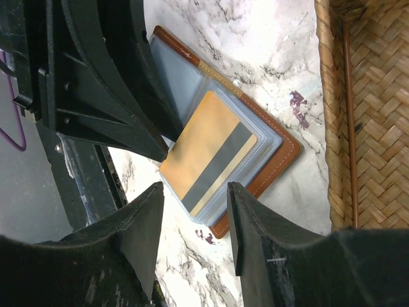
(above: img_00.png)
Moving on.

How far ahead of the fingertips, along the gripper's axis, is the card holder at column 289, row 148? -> around 1in
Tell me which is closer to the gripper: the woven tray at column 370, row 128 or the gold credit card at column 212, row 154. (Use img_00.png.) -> the gold credit card
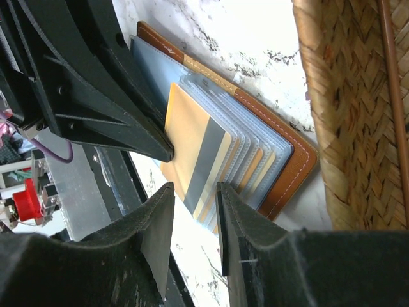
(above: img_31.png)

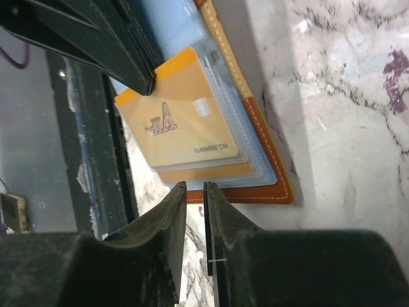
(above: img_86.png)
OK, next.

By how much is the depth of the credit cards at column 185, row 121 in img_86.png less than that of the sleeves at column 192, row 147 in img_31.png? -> 1in
